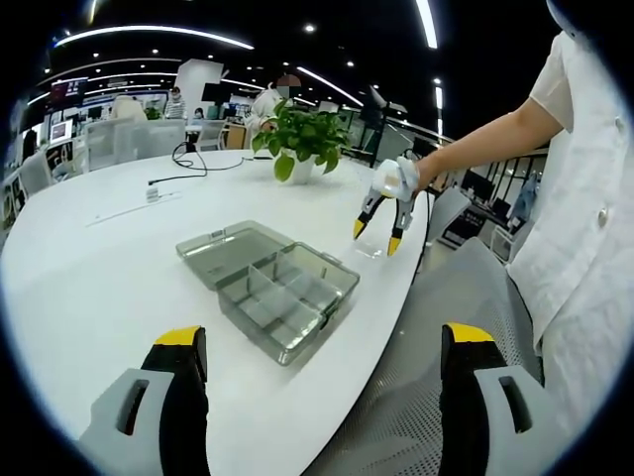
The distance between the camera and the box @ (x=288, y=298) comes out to 22cm.
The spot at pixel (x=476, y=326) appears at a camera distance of 17cm.
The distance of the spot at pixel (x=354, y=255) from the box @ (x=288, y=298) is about 24cm.
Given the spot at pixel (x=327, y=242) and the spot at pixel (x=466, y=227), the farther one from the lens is the spot at pixel (x=466, y=227).
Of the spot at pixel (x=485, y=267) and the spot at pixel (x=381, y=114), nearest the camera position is the spot at pixel (x=485, y=267).
